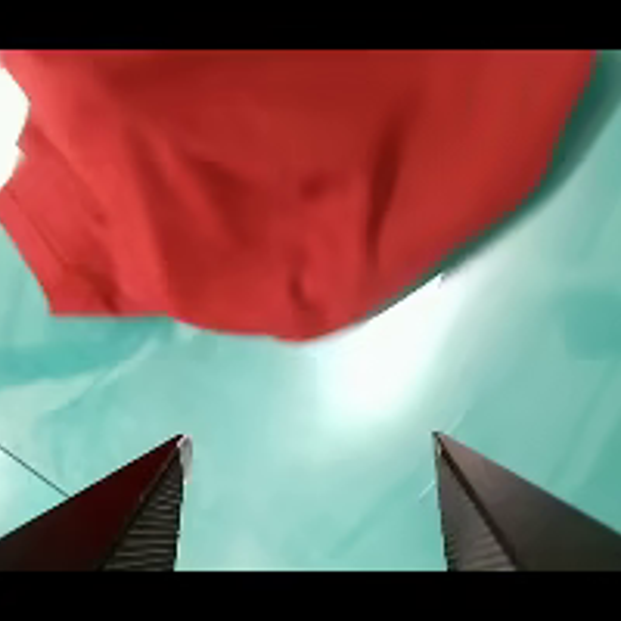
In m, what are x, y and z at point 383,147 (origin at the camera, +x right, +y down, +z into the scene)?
(0.035, -0.078, 0.351)

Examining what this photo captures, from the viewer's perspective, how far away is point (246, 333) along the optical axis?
39.3cm

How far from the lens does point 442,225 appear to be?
13.67 inches

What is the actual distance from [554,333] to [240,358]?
0.572ft

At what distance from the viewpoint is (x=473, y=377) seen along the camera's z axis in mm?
353

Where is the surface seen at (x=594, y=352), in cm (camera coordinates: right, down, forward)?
(12.7, 1.9, 32.7)

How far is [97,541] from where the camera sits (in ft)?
0.36

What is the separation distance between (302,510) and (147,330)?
149mm

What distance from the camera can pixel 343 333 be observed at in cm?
38.3

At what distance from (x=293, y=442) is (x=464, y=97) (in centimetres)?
20.1

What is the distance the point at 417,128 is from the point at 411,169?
1.9 cm

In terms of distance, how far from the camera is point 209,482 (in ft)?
1.42

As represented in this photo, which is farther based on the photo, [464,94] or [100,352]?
[100,352]

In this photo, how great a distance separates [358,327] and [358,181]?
0.249 feet

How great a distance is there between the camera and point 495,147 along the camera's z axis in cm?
33.3

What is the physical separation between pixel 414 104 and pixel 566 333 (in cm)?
12.8

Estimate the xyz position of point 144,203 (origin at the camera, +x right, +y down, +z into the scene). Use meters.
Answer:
(-0.088, -0.057, 0.378)

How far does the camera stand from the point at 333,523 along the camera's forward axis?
39.5 cm

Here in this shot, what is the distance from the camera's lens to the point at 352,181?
13.99 inches
